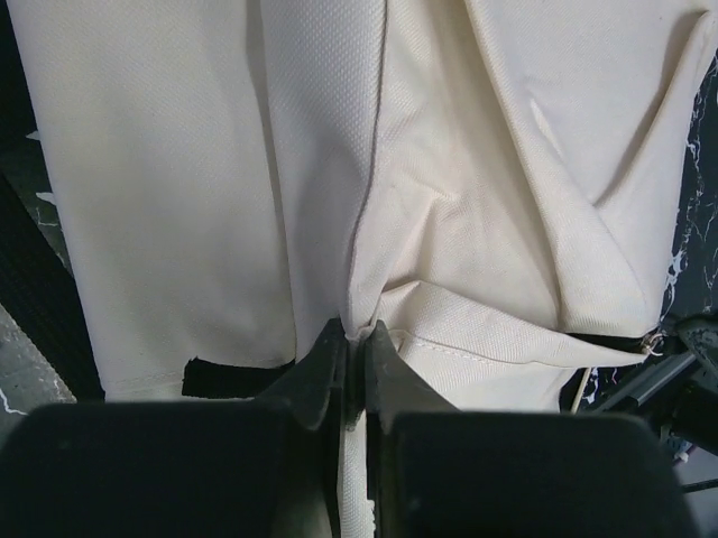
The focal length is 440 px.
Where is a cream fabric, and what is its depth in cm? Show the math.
Pixel: (452, 170)
Opposite edges: (58, 205), (677, 205)
Size in the image = 677 - 58 = 619 px
Real size ≈ 28.3 cm
Distance = focal length × real size / size in the image = 440 × 28.3 / 619 = 20.1 cm
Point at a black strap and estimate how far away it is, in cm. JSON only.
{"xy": [38, 290], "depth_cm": 17.4}
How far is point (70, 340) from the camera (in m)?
0.184
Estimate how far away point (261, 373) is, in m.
0.196
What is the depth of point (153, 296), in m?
0.178
